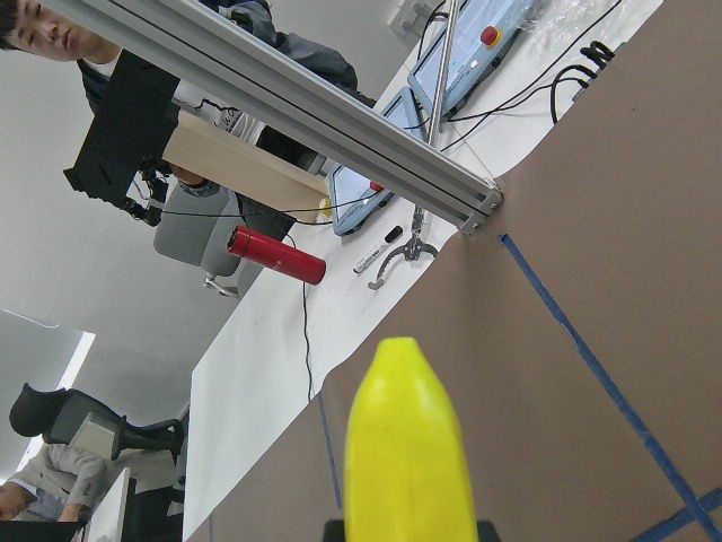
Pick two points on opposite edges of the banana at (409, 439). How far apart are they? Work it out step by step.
Physical size ≈ 3.2 cm
Edges: (346, 439), (461, 439)
Size in the image = 461 - 346 = 115 px
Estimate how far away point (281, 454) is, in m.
0.876
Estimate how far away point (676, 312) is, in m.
0.427
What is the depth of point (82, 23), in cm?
42.4
